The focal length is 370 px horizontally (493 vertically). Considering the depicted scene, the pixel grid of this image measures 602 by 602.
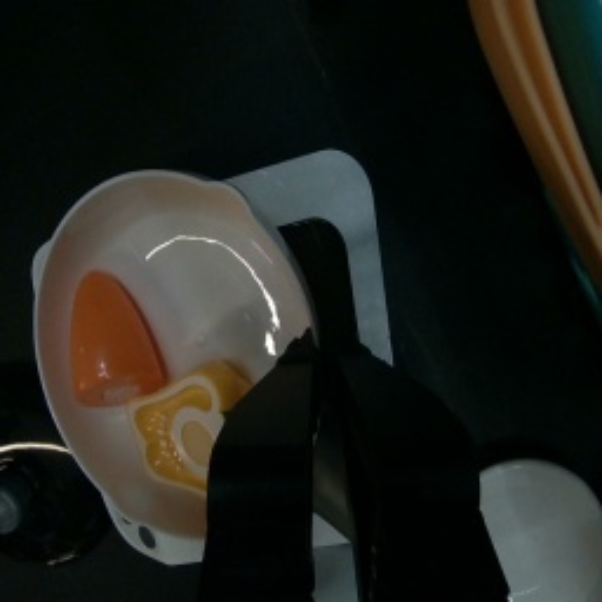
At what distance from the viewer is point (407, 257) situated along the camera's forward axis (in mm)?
192

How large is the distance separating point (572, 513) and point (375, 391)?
0.655 ft

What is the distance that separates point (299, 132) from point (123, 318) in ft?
0.343

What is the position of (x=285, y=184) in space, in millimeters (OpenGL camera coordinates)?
(-7, 37, -159)

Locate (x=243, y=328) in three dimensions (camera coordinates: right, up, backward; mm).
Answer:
(-23, -8, -145)

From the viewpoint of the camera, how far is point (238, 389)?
0.144 meters

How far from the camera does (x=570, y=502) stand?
211 millimetres

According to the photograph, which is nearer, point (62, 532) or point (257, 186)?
point (257, 186)

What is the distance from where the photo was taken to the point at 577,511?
212 mm

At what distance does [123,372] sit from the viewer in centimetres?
14.6

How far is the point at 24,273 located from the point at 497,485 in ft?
0.954

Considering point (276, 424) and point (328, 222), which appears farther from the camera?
point (328, 222)

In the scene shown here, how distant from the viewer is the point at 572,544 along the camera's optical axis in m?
0.217

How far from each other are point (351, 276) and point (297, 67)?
0.268 ft

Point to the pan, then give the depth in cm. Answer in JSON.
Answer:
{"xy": [165, 330], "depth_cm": 15.0}

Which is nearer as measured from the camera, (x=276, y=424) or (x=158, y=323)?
(x=276, y=424)

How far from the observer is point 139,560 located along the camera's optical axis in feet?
0.818

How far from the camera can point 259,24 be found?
6.93 inches
